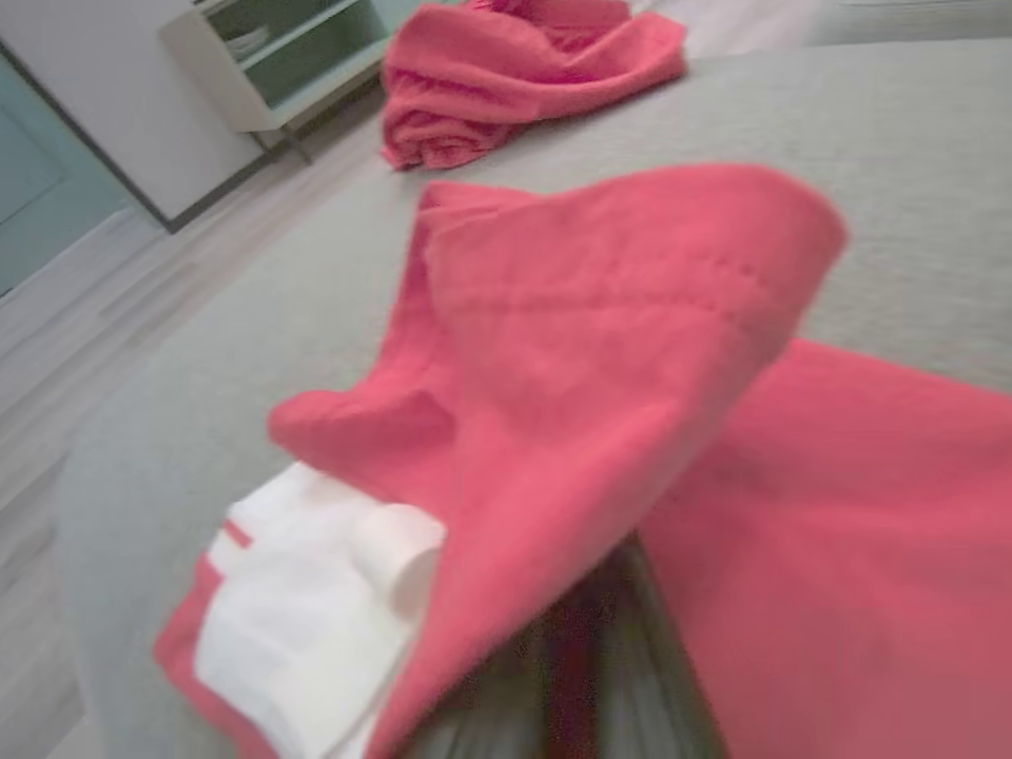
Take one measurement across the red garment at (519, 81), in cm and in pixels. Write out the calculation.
Actual size ≈ 16.7 cm
Opposite edges: (385, 86), (674, 77)
Size in the image = sqrt((674 - 385)^2 + (86 - 77)^2) = 289 px
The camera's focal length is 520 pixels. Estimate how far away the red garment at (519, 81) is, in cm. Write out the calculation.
Depth = focal length * actual size / size in the image = 520 * 16.7 / 289 = 30.0 cm
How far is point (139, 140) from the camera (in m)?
1.707
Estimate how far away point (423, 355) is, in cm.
15.9
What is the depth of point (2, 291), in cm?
225.5
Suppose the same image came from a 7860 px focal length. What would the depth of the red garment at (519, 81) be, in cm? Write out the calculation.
Depth = focal length * actual size / size in the image = 7860 * 16.7 / 289 = 454.2 cm
